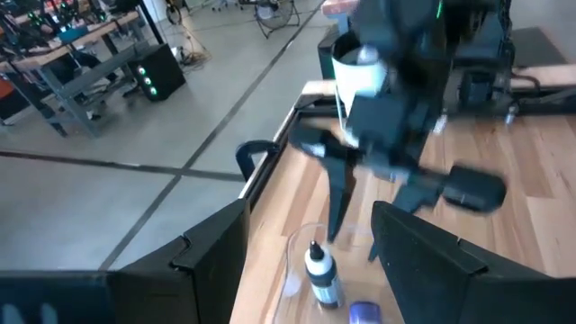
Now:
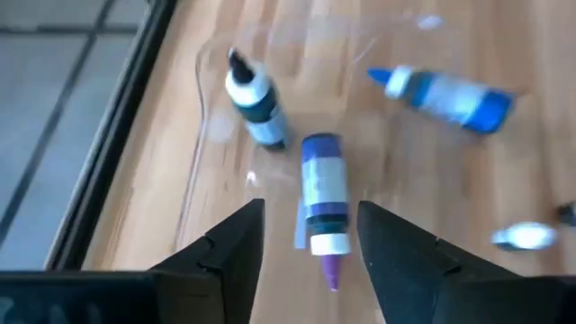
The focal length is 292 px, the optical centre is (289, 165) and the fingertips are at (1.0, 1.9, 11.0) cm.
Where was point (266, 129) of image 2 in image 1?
[326, 292]
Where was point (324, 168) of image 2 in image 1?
out of view
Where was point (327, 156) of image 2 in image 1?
[368, 319]
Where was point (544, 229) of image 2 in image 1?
out of view
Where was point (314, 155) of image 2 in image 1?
[358, 317]
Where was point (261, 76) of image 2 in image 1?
[328, 257]
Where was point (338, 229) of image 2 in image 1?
out of view
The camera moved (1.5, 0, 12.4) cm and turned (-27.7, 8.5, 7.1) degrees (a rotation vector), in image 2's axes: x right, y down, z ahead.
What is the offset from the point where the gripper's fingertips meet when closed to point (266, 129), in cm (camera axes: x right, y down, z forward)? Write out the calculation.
Match in image 1: (326, 292)
Lens distortion: small
Without the rotation = (326, 292) rotated by (27.7, -8.5, -7.1) degrees = (286, 141)
Shift in x = 286 - 266 = 20 px
Pixels from centre = 286 - 289 = -3 px
Depth = (focal length * move right - pixels from centre * move ahead) / shift = (292 * 1.5 - (-3) * 12.4) / 20 = (438 - (-37.2)) / 20 = 475.2 / 20 = 23.8 cm
Right of the camera = (x - centre x) * depth / focal length = (266 - 289) * 23.8 / 292 = -1.9 cm
Down from the camera = (y - centre y) * depth / focal length = (129 - 165) * 23.8 / 292 = -2.9 cm
Offset = (right, down, depth) - fingertips = (-1.9, -2.9, 23.8) - (1.0, 1.9, 11.0) = (-2.9, -4.8, 12.8) cm
Between the fingers? no
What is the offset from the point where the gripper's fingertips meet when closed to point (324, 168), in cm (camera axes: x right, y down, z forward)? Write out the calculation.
Match in image 1: out of view, so can't triangulate
Estimated depth: about 21.5 cm
Right of the camera = (x - centre x) * depth / focal length = (324 - 289) * 21.5 / 292 = 2.6 cm
Down from the camera = (y - centre y) * depth / focal length = (168 - 165) * 21.5 / 292 = 0.2 cm
Offset = (right, down, depth) - fingertips = (2.6, 0.2, 21.5) - (1.0, 1.9, 11.0) = (1.6, -1.7, 10.5) cm
Between the fingers? no
